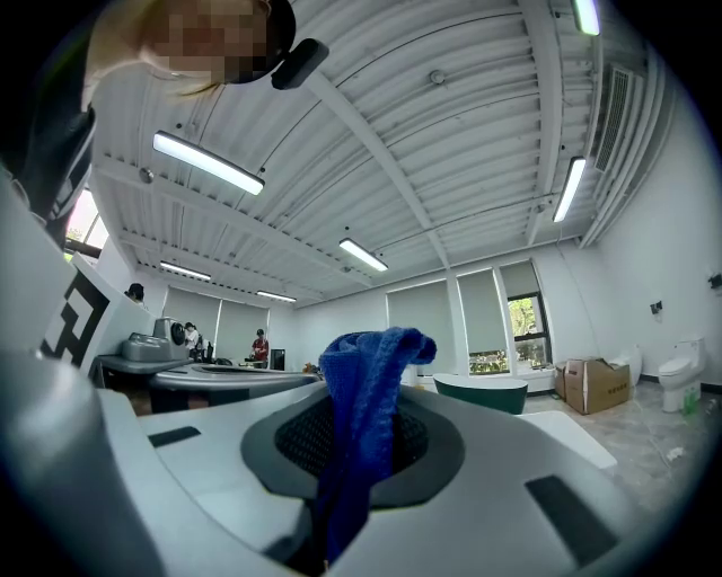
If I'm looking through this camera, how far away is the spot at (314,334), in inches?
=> 212.2 inches
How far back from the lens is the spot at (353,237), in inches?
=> 108.9 inches
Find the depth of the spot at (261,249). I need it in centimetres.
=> 295.3 centimetres
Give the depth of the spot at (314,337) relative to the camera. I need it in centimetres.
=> 535.0 centimetres
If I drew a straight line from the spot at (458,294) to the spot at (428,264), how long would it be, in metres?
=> 0.935 metres
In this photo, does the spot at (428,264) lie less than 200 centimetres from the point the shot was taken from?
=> nope
